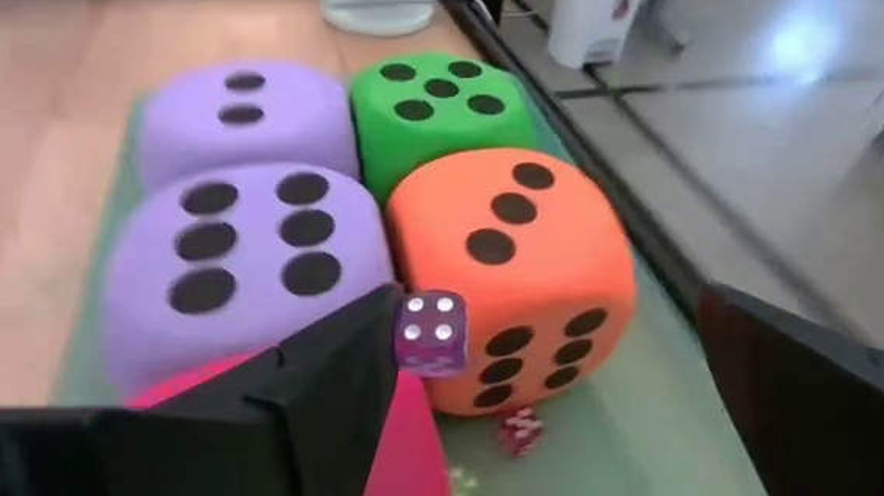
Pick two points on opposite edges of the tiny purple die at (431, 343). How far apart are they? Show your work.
Actual span ≈ 1.7 cm
Edges: (431, 292), (431, 376)
Apparent span = 376 - 292 = 84 px
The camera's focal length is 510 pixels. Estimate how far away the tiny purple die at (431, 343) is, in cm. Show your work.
Depth = focal length × actual span / apparent span = 510 × 1.7 / 84 = 10.3 cm
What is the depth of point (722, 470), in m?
0.199
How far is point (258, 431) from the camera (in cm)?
5.5
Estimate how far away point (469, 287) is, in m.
0.153
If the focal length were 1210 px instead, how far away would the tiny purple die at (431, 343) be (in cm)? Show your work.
Depth = focal length × actual span / apparent span = 1210 × 1.7 / 84 = 24.5 cm
